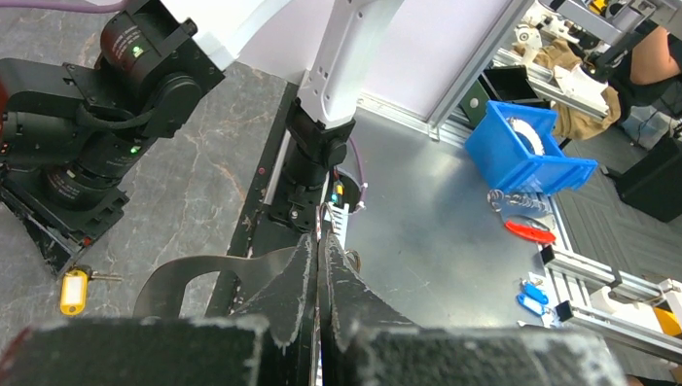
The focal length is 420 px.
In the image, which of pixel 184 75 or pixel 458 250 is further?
pixel 458 250

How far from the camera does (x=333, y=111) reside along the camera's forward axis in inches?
20.14

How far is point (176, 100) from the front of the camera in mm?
307

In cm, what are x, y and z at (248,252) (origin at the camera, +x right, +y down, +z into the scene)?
(-12.1, 7.7, 54.4)

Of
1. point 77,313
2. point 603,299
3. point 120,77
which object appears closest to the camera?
point 120,77

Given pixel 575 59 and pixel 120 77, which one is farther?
pixel 575 59

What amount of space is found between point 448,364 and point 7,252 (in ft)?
1.750

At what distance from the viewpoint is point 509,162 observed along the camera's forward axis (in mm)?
804

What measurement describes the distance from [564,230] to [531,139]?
0.654ft

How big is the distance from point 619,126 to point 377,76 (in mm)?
3815

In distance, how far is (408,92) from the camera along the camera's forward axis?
2.890 ft

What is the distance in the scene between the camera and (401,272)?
623 mm

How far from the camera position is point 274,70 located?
2.852 feet

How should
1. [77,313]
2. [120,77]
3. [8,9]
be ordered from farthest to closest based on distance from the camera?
[8,9] → [77,313] → [120,77]

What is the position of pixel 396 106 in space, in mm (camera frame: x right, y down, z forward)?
(117, -186, 902)

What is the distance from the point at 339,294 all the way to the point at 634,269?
111.99 inches

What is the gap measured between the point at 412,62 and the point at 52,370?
86.0 cm

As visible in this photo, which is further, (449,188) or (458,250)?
(449,188)

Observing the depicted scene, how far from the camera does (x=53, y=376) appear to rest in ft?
0.097

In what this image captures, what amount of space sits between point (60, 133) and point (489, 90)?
2.907ft

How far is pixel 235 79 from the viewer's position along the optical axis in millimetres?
760

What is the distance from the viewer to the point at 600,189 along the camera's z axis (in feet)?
9.414

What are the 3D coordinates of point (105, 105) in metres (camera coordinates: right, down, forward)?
(-0.171, -0.064, 0.295)
